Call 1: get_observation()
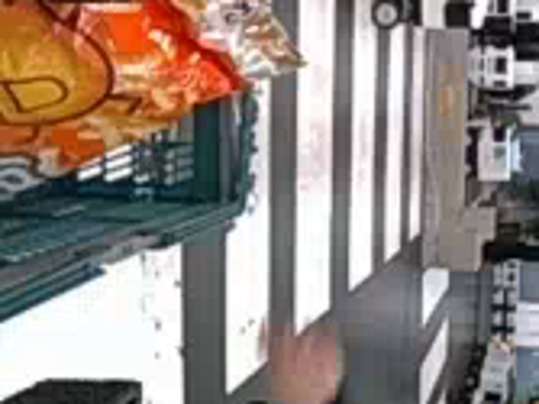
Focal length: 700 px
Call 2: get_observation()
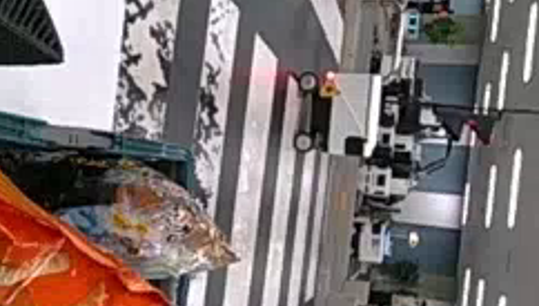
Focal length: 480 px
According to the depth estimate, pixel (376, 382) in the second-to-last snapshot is 515 centimetres from the camera.
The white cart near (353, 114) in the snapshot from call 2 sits 435 centimetres from the camera.
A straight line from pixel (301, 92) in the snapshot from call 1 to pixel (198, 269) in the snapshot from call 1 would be 118 centimetres long.
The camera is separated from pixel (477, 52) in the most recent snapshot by 1453 centimetres.
